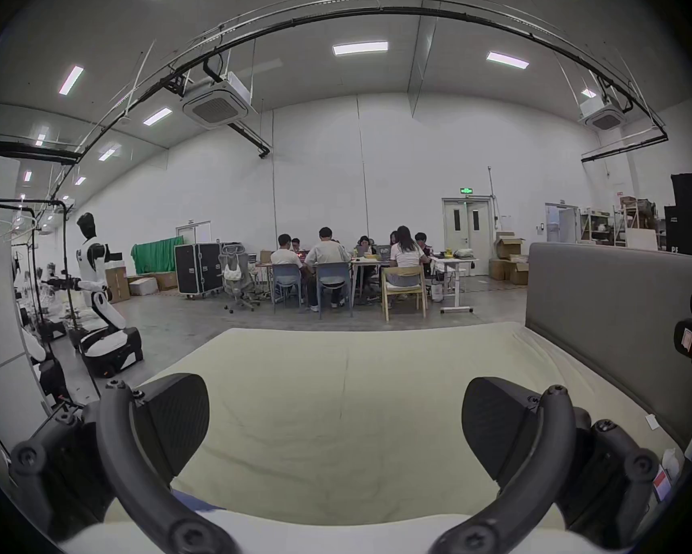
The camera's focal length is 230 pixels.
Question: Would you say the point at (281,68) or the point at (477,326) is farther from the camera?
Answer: the point at (281,68)

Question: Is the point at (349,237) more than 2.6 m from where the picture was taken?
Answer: yes

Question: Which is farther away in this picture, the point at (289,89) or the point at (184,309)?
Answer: the point at (289,89)

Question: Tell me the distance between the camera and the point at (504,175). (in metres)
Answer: 5.23 m

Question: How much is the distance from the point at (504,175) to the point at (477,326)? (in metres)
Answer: 6.36 m

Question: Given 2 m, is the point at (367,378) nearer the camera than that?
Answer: yes

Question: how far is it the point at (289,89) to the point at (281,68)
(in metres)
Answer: 0.96 m

